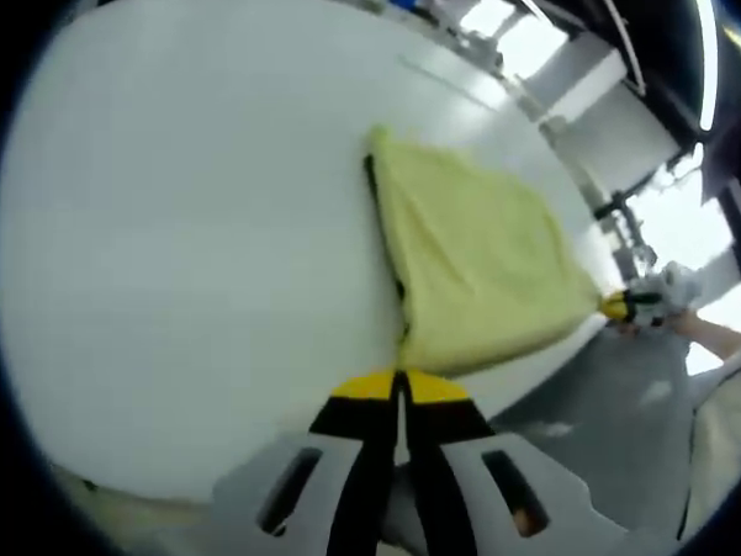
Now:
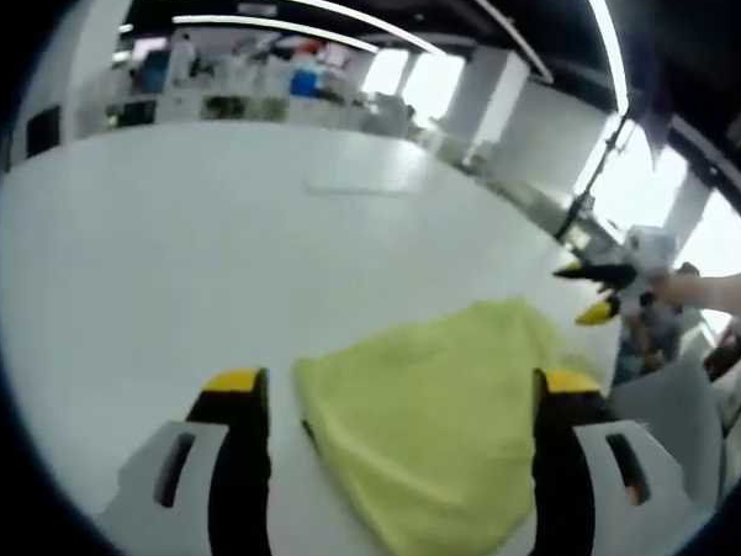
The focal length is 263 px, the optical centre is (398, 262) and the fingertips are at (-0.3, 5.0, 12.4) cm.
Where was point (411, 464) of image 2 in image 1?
[445, 231]
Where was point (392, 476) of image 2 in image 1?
[430, 227]
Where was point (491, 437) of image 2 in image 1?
[508, 258]
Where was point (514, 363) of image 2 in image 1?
[531, 229]
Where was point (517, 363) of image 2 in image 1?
[533, 231]
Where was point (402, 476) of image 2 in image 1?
[437, 233]
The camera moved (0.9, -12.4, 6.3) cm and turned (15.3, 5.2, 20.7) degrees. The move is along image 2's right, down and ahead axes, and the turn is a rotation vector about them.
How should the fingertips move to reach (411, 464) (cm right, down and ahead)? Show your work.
Match in image 1: (445, 231)
Lens distortion: too large to triangulate
Estimated depth ~ 14.9 cm
Right of the camera ~ 0.9 cm
Down from the camera ~ 14.6 cm
From the fingertips = (right, down, depth) - fingertips = (0.9, 14.6, 14.9) - (-0.3, 5.0, 12.4) = (1.2, 9.6, 2.5) cm
Between the fingers? no
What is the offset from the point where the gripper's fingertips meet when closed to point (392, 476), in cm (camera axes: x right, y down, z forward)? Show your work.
Match in image 1: (430, 227)
Lens distortion: too large to triangulate
Estimated depth ~ 13.6 cm
Right of the camera ~ -0.4 cm
Down from the camera ~ 14.7 cm
From the fingertips = (right, down, depth) - fingertips = (-0.4, 14.7, 13.6) - (-0.3, 5.0, 12.4) = (-0.1, 9.7, 1.2) cm
Between the fingers? no
